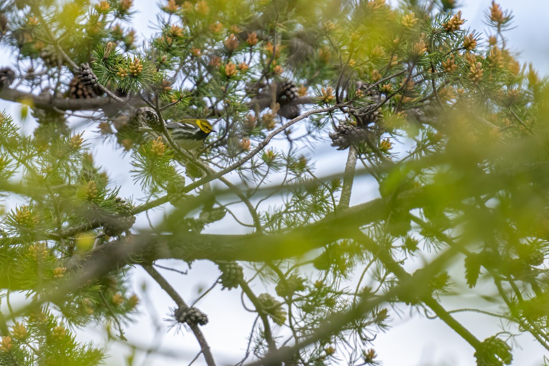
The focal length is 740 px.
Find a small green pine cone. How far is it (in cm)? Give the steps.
Pixel: (120, 219)
Endpoints: (110, 236), (128, 202)
Span in the image = sqrt((128 - 110)^2 + (236 - 202)^2) = 38 px
Real span ≈ 4.2 cm
Depth = focal length * real span / span in the image = 740 * 4.2 / 38 = 81.8 cm
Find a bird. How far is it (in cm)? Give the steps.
Pixel: (186, 132)
Endpoints: (139, 129), (216, 131)
Span in the image = sqrt((216 - 139)^2 + (131 - 129)^2) = 77 px
Real span ≈ 11.9 cm
Depth = focal length * real span / span in the image = 740 * 11.9 / 77 = 114.4 cm
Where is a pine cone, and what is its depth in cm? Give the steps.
Pixel: (346, 136)
Endpoints: (330, 137), (366, 132)
Span in the image = sqrt((366 - 330)^2 + (137 - 132)^2) = 36 px
Real span ≈ 4.5 cm
Depth = focal length * real span / span in the image = 740 * 4.5 / 36 = 92.5 cm
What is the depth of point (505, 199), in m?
0.48
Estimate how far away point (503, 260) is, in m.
0.50
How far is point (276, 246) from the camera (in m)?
0.51
